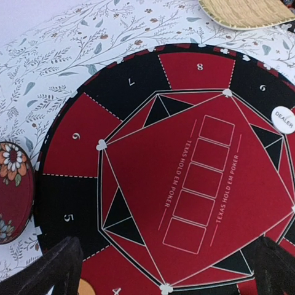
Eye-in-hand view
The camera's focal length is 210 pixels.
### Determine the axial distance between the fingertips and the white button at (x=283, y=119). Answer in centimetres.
22.0

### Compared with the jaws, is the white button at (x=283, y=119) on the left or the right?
right

